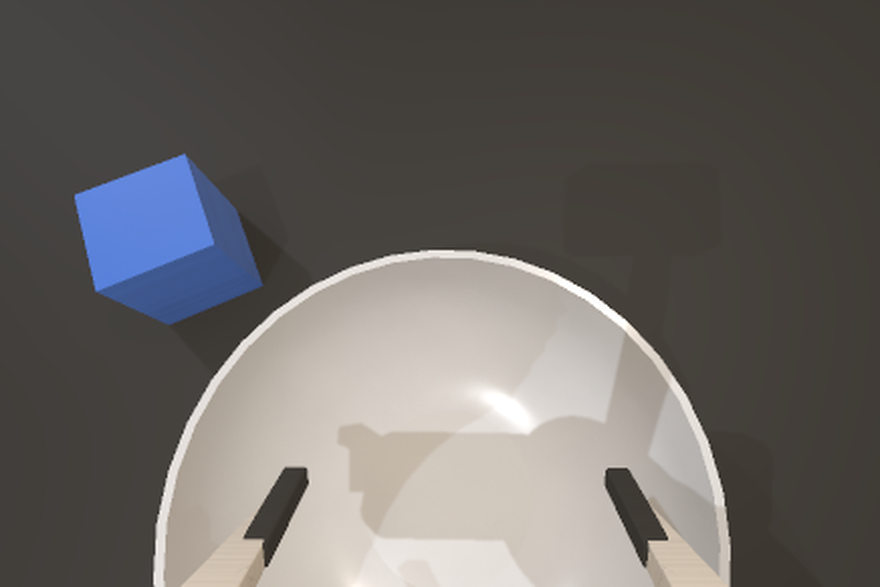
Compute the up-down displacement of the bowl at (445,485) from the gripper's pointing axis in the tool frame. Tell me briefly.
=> Approximately 0.024 m down.
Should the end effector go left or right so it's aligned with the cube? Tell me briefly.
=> Left, I think.
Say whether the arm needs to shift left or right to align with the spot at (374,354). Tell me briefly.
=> Hmm, left.
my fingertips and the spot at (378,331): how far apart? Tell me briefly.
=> 0.067 m in a straight line.
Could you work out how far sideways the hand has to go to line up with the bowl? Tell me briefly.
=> Roughly 0.005 m to the left for the bowl.
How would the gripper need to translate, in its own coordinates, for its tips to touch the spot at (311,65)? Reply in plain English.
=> Looks like 0.085 m to the left, 0.164 m up and 0.159 m forward.
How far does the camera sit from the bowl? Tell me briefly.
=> About 0.198 m.
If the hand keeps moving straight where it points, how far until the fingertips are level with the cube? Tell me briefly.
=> That'd be 0.045 m.
